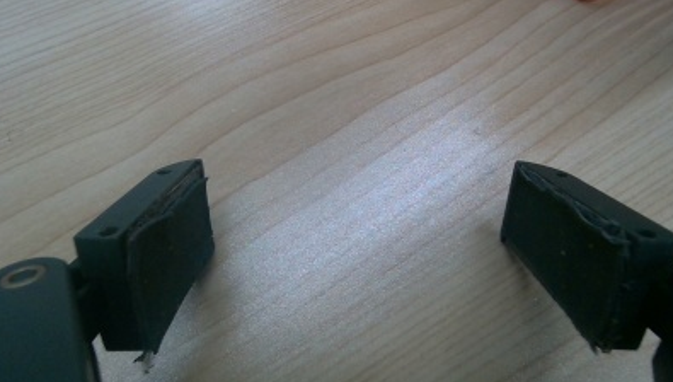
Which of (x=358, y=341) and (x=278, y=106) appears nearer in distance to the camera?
(x=358, y=341)

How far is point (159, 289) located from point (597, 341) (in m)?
0.085

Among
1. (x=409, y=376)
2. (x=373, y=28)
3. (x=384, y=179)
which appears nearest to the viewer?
(x=409, y=376)

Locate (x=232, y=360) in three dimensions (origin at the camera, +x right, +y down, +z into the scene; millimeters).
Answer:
(-26, 43, 93)

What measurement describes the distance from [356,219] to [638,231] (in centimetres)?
6.5

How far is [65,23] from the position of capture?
0.441 ft

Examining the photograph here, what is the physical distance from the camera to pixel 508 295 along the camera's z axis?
10.3 centimetres

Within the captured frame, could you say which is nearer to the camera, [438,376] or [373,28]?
[438,376]

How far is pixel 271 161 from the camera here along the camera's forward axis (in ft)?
0.378

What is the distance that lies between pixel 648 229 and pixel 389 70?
0.296 ft

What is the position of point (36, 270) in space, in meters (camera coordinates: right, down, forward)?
(-0.051, 0.014, 0.062)

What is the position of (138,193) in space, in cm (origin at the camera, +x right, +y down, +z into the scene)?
(-4.0, 0.1, 7.5)

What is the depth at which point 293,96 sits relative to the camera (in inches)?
4.92

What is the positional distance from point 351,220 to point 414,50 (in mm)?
70

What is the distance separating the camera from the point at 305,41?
0.135 m

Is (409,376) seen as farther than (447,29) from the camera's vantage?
No

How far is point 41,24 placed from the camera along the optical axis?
134 mm

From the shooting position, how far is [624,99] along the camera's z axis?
131mm

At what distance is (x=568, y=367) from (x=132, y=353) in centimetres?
11.4

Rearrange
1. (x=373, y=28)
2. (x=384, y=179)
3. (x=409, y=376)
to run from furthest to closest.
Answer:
(x=373, y=28), (x=384, y=179), (x=409, y=376)

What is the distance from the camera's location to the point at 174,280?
0.077 m

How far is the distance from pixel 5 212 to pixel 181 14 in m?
0.088

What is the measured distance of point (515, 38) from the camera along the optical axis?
0.459 ft
